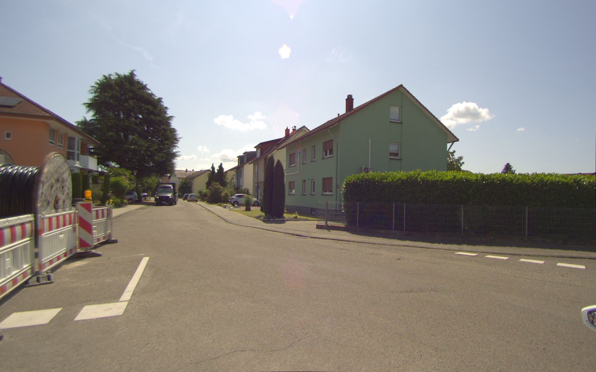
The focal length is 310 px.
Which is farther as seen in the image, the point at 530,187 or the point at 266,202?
the point at 266,202

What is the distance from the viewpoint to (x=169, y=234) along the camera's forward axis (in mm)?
10336

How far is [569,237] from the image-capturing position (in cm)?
1086

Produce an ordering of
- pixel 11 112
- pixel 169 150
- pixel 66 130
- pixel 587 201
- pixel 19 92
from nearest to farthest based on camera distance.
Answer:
pixel 587 201 < pixel 11 112 < pixel 19 92 < pixel 66 130 < pixel 169 150

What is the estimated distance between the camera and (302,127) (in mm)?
40347

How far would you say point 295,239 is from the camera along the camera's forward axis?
33.4 ft

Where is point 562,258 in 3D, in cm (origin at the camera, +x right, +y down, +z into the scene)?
(681, 175, 794)

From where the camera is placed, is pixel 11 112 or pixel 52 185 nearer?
pixel 52 185

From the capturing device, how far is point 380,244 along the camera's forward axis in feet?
31.6

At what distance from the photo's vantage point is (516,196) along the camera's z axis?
11.5m

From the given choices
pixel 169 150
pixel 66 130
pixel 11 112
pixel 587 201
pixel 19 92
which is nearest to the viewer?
pixel 587 201

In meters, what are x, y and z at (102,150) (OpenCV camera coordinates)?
(-25.77, -4.75, 39.78)

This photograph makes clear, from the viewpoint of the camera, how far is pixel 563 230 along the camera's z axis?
445 inches

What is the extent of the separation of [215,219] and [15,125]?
60.1 ft

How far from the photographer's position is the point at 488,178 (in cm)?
1182

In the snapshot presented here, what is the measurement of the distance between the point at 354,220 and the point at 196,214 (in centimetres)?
1173

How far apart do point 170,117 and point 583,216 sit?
53079 millimetres

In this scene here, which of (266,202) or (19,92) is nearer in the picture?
(266,202)

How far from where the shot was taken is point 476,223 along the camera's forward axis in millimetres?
11843

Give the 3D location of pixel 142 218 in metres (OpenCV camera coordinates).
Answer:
(-8.50, 1.57, 16.53)

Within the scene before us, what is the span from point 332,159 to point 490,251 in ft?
46.5

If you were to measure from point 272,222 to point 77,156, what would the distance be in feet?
81.4

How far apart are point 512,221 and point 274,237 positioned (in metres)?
9.00
